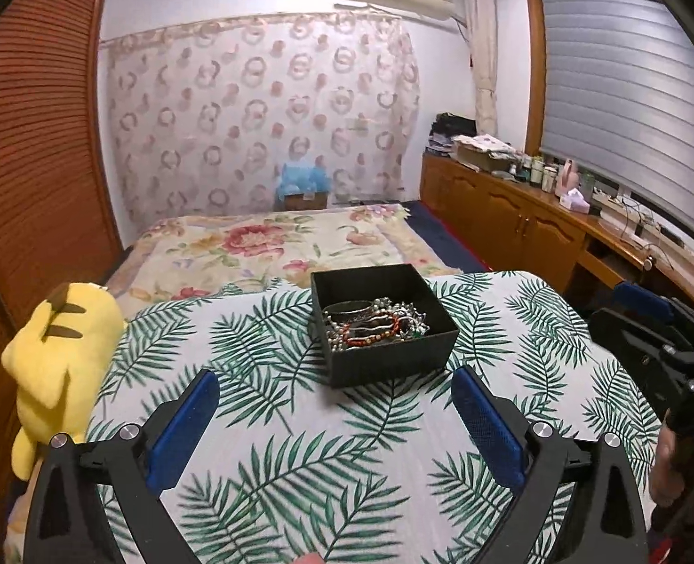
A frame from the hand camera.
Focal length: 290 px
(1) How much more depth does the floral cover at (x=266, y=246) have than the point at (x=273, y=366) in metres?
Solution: 0.85
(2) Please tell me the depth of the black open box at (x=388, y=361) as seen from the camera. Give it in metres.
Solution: 0.26
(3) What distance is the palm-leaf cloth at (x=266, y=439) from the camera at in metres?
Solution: 0.22
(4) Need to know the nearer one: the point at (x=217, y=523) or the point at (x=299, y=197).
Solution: point at (x=217, y=523)
